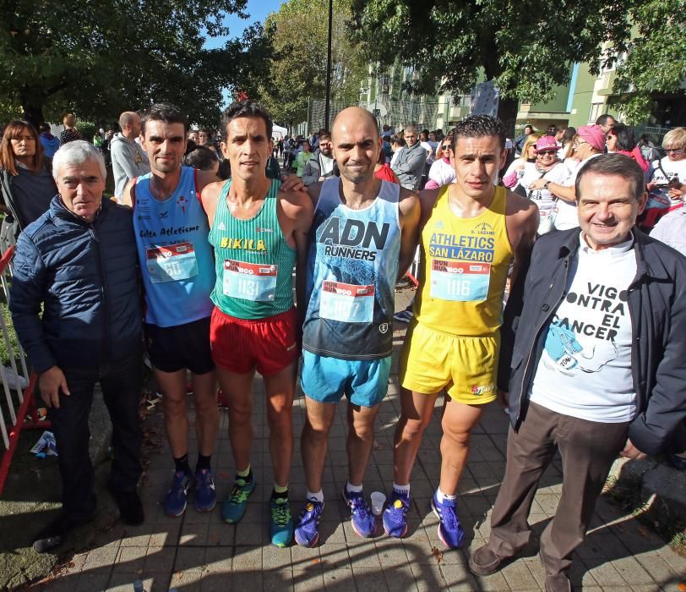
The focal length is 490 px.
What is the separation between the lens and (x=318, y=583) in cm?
252

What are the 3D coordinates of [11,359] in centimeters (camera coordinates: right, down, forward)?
(-206, 39, 304)

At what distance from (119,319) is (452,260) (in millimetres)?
1712

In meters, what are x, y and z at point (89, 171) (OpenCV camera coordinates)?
(-1.21, -0.59, 2.33)

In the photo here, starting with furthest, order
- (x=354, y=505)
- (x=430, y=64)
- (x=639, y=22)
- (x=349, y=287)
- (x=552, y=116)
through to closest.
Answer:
(x=552, y=116) → (x=430, y=64) → (x=639, y=22) → (x=354, y=505) → (x=349, y=287)

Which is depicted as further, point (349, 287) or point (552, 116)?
point (552, 116)

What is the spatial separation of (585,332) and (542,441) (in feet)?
1.94

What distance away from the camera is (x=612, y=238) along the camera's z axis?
2082mm

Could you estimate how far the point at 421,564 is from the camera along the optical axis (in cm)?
266

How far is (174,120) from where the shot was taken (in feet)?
8.53

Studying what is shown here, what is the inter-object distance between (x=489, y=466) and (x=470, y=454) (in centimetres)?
17

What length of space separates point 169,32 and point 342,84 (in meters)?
24.7

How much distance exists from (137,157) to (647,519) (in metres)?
5.27

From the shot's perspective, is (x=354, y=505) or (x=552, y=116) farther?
(x=552, y=116)

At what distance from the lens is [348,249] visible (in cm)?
240

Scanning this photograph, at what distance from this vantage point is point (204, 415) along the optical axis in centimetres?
289

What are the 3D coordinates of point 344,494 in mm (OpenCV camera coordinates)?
(8, 1231, 3029)

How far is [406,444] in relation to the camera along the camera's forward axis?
283cm

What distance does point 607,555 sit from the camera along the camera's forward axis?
275cm

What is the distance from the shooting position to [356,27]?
1611 cm

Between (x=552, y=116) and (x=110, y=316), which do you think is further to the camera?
(x=552, y=116)

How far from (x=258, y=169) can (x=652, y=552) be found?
304 cm

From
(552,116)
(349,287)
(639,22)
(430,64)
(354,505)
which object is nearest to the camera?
(349,287)
